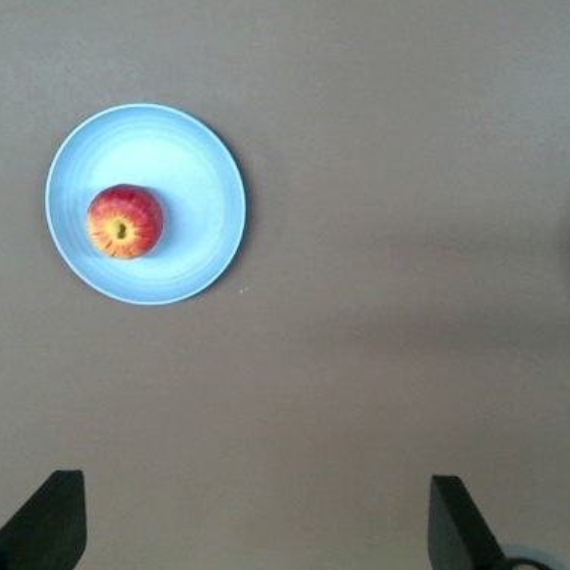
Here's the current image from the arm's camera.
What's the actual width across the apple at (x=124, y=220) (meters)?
0.068
